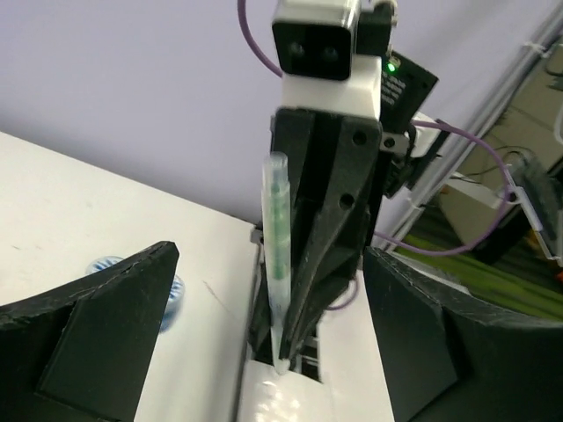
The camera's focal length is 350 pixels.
> Seen from the camera, which is farther off, the spot at (325, 309) or the spot at (111, 272)?
The spot at (325, 309)
> Could you work out the distance between the spot at (109, 389) and the spot at (513, 303) in centimeters?
352.7 cm
> Checking: how far is the spot at (398, 367) from my camera right now in centimeters?
10.3 cm
